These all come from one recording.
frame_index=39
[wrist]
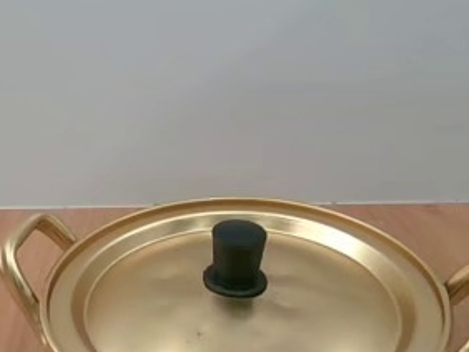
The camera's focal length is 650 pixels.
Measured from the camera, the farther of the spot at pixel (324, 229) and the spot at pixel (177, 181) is the spot at pixel (177, 181).
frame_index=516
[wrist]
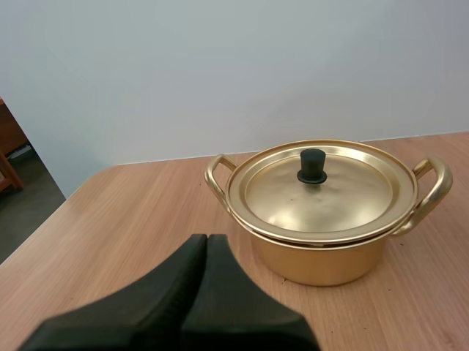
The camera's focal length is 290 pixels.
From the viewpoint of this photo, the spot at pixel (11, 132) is 197.2 cm away.
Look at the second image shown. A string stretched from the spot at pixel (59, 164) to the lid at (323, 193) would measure 52.3 cm.
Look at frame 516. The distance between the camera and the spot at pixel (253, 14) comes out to 38.6 cm.
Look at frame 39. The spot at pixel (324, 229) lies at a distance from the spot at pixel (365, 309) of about 6.8 cm.
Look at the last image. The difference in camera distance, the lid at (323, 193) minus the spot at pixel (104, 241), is -11.1 cm.
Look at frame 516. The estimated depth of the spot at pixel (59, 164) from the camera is 55.0 cm.
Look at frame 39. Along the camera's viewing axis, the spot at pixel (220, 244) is 26.1 cm out.
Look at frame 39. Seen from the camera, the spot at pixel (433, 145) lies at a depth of 49.7 cm.
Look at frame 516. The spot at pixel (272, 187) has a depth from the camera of 26.9 cm.
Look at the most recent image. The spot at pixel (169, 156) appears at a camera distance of 52.0 cm.
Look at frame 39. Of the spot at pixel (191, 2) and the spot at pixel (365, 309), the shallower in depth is the spot at pixel (365, 309).
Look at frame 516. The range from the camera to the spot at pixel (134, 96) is 46.4 cm.
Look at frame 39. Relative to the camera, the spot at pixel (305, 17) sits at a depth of 44.7 cm.
